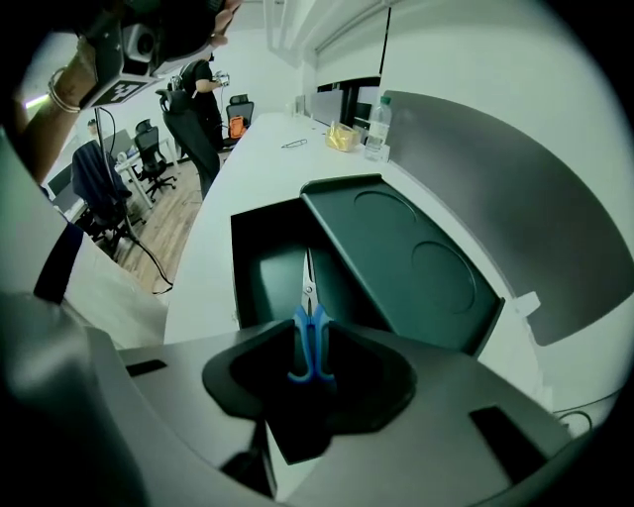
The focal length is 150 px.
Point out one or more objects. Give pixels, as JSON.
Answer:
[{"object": "person", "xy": [209, 102]}]

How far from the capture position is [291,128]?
2.803 feet

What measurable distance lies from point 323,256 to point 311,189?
9.4cm

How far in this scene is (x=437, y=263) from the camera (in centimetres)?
12.9

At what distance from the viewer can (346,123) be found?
0.872 m

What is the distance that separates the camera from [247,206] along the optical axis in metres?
0.285

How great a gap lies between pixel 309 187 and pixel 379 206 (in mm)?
94

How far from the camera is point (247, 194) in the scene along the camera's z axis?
1.023 ft

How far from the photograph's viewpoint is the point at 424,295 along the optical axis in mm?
108

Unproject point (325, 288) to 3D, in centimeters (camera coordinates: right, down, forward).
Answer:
(1.2, 4.8, 18.5)

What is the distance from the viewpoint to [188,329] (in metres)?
0.138

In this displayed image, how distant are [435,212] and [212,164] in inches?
49.74

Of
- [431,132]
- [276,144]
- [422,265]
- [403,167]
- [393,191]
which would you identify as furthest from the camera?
[276,144]

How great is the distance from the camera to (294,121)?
109.9 cm

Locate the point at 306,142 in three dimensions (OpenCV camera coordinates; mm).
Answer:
(-41, -505, 605)

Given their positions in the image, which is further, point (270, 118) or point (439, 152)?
point (270, 118)

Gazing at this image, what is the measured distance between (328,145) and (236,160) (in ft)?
1.252

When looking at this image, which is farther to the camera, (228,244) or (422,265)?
(228,244)
